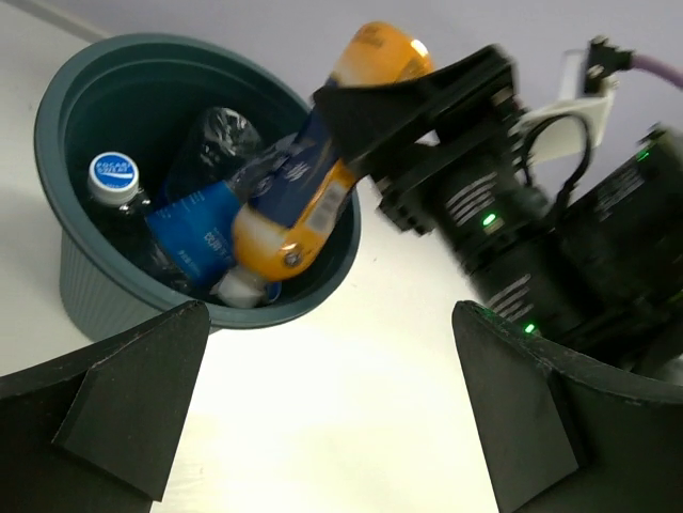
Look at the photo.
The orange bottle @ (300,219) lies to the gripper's left.
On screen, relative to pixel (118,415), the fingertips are higher.
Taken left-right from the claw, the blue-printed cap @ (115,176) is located 136 mm to the left.
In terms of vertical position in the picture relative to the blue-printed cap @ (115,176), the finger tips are further down.
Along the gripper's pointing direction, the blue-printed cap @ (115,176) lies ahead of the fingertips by 122 mm.
